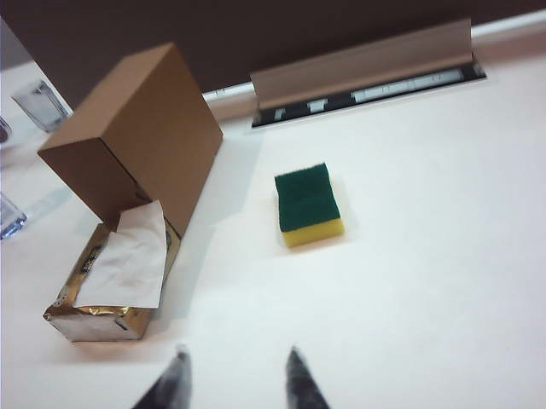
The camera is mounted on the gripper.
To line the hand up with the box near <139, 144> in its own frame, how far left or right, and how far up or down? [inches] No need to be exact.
6 inches left, 4 inches down
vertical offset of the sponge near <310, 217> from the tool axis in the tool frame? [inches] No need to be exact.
6 inches down
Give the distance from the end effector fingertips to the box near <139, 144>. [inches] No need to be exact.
about 16 inches
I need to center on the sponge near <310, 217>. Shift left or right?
right
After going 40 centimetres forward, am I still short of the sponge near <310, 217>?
no
